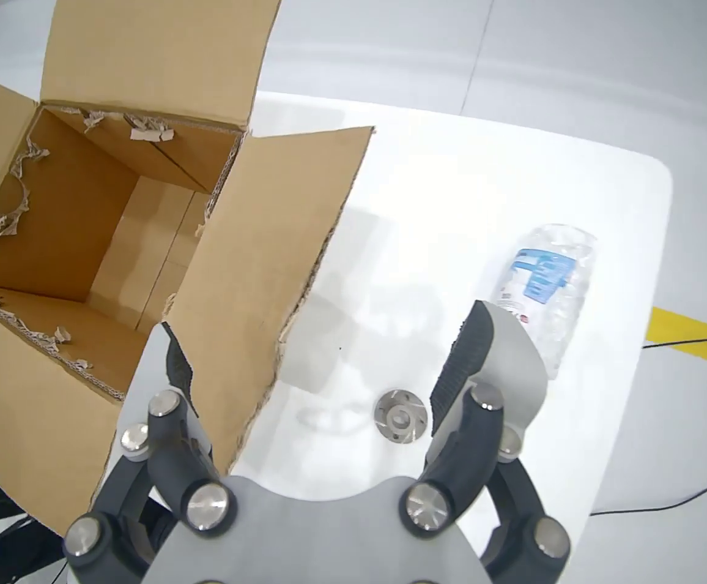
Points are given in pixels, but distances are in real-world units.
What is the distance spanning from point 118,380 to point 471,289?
1.161ft

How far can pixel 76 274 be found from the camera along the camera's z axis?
0.392 metres

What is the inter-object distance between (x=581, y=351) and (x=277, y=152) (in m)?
0.342

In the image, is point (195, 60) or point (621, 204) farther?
point (621, 204)

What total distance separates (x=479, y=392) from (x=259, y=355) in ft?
0.419

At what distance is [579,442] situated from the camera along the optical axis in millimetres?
291

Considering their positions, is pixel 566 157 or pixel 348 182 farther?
pixel 566 157

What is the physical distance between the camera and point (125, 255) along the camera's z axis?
41.5cm

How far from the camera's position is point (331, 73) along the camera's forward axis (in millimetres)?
1170

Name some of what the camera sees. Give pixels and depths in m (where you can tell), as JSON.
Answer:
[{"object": "small round metal flange", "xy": [400, 419], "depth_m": 0.321}, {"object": "clear plastic water bottle", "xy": [550, 281]}, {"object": "black cable", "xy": [682, 343]}]

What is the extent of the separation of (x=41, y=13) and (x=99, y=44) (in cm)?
273.2

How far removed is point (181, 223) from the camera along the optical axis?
0.407 meters

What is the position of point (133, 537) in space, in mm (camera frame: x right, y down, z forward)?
(-51, 57, 63)

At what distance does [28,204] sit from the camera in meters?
0.313

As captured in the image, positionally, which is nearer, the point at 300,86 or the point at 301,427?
the point at 301,427

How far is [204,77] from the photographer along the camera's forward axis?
0.754ft

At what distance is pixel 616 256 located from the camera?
1.056 feet

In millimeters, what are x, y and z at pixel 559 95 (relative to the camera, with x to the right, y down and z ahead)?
(710, -670, 1003)
